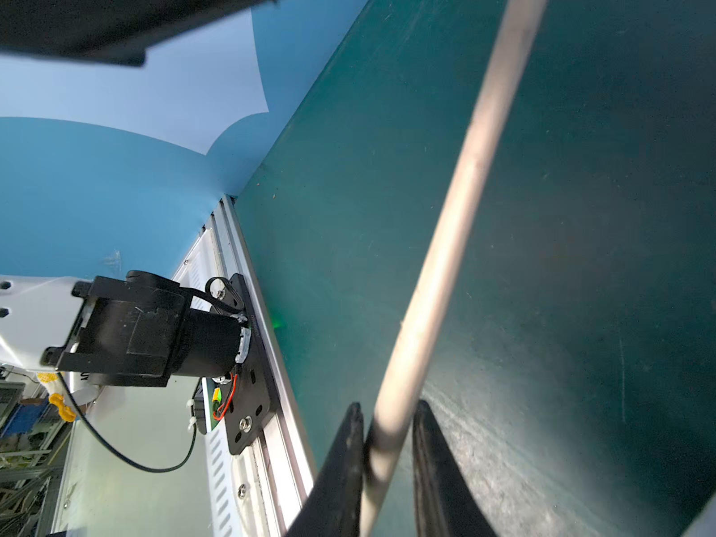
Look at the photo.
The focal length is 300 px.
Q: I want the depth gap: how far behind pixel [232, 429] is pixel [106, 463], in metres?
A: Estimated 0.199 meters.
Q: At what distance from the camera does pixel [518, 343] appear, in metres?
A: It's 0.177 meters away.
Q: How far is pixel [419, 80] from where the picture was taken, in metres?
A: I'd estimate 0.312 meters.
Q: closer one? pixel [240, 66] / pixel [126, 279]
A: Pixel [126, 279], by the look of it.
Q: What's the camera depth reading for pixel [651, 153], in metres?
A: Its depth is about 0.157 meters.
